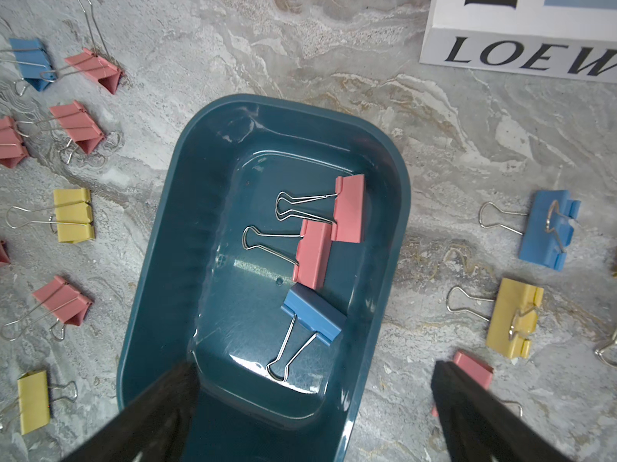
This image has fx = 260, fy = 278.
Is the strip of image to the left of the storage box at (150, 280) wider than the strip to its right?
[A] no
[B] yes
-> [A]
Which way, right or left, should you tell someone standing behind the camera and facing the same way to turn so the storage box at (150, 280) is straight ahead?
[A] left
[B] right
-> [A]
